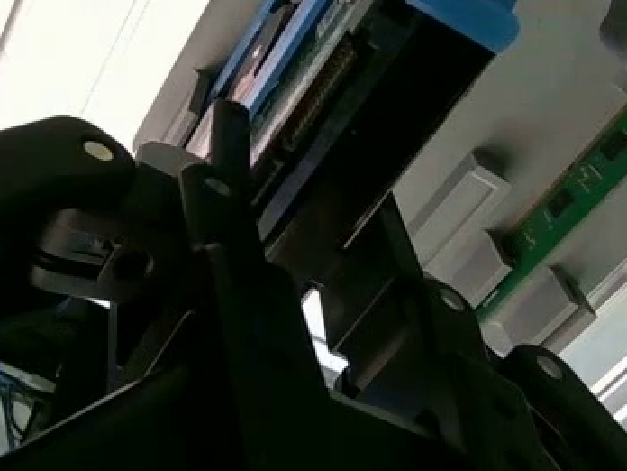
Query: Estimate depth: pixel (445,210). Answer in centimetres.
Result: 29.6 centimetres
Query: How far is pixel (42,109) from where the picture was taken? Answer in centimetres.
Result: 28.0 centimetres
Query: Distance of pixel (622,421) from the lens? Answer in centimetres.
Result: 38.1 centimetres
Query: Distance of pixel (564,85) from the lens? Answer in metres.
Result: 0.277 metres
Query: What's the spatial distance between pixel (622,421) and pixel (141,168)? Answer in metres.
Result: 0.340 metres
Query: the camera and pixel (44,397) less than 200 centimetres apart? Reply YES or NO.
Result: YES
